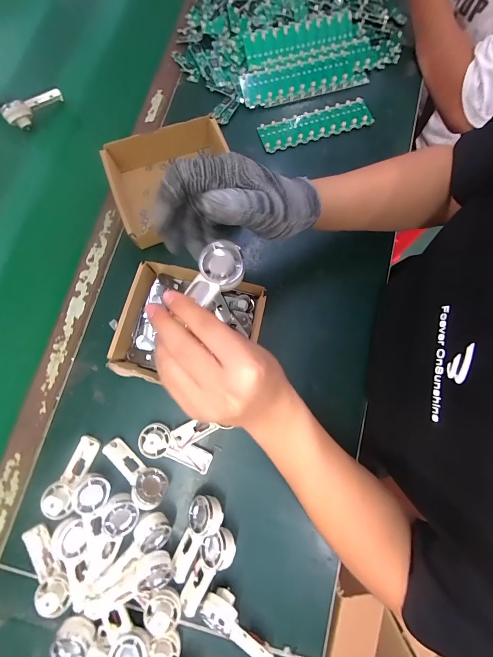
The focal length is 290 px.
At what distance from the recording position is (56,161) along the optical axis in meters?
0.486

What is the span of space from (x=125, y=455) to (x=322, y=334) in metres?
0.296

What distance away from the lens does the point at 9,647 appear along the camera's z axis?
0.348 metres

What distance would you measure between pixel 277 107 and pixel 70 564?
2.242 feet

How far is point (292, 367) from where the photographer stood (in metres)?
0.404

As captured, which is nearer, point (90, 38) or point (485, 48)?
point (485, 48)

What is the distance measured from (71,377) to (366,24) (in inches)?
29.36

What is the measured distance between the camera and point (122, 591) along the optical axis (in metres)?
0.337

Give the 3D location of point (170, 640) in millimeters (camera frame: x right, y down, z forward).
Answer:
(-86, 347, 349)

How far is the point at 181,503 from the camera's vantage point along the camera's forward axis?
38.5 centimetres

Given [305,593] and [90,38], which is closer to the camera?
[305,593]

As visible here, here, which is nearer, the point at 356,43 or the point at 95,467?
the point at 95,467

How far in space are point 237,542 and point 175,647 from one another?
0.122 m

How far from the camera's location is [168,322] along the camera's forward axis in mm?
238

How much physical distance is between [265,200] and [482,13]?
587 millimetres

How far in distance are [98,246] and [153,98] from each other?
260mm

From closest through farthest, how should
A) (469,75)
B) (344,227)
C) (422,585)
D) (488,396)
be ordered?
1. (488,396)
2. (422,585)
3. (344,227)
4. (469,75)

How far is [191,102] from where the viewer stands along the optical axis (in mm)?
450

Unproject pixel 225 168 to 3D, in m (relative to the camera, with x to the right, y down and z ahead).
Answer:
(-0.018, -0.130, 0.227)

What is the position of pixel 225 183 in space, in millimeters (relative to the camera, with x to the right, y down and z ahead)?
(-18, -119, 230)

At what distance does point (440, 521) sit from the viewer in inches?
10.15

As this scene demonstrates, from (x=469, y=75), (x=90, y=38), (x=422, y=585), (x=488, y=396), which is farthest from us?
(x=90, y=38)

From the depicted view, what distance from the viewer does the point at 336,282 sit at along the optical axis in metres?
0.403
